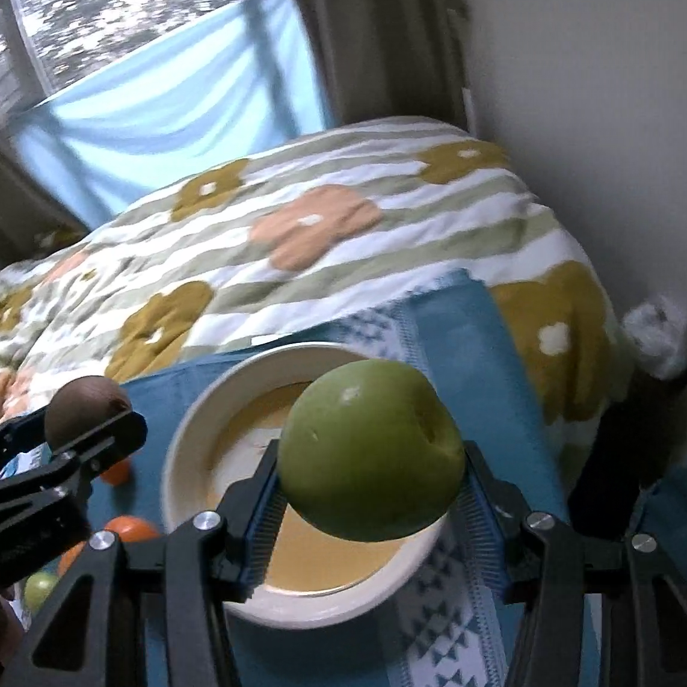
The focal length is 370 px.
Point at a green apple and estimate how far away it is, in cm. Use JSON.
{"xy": [370, 448], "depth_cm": 8.3}
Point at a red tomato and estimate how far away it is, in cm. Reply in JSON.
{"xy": [133, 529], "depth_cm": 20.0}
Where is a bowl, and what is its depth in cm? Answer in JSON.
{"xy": [220, 440], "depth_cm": 27.1}
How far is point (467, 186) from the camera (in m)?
0.704
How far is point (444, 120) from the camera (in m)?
1.150
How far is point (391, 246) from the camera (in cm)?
66.8
